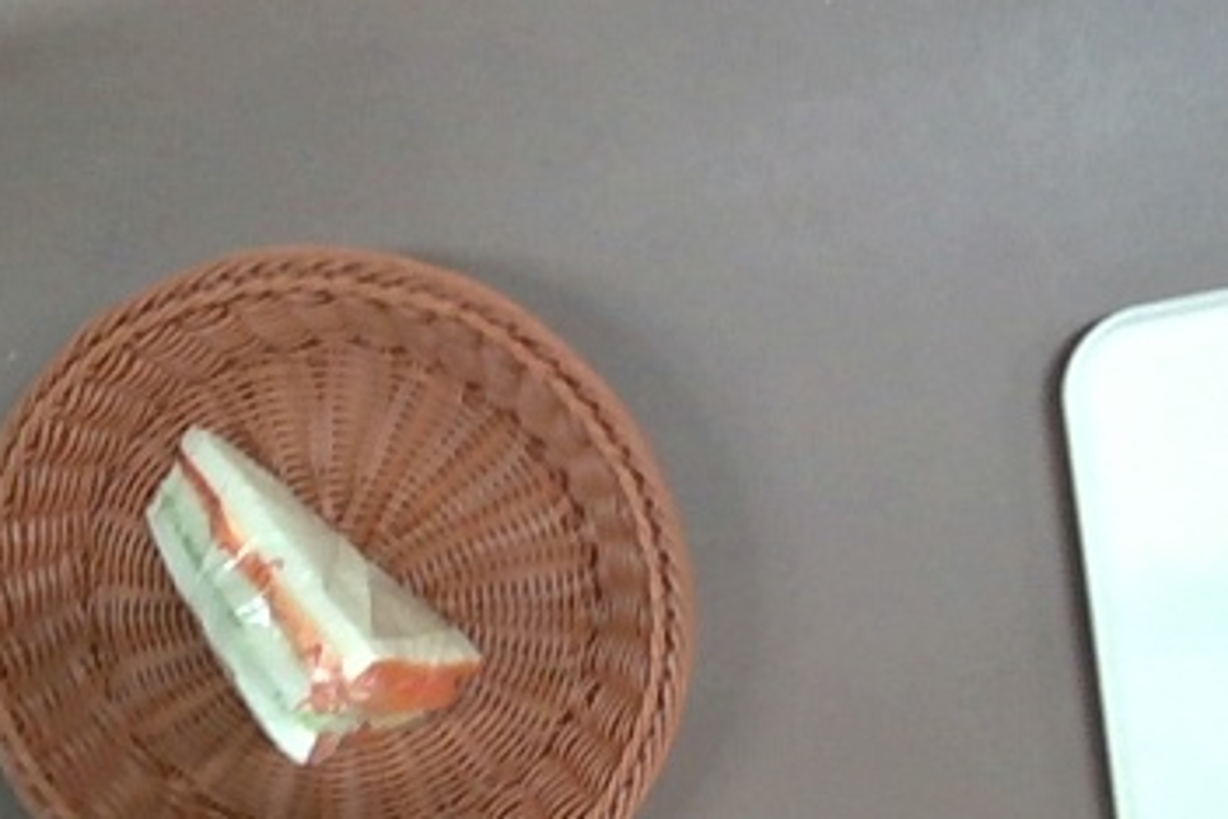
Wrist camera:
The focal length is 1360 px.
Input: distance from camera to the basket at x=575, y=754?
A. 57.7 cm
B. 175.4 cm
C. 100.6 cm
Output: A.
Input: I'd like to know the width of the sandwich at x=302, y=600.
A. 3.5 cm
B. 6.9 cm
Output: B.
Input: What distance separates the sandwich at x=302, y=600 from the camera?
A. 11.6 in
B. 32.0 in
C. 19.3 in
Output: C.
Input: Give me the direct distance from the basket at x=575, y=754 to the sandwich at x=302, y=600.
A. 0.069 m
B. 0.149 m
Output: B.
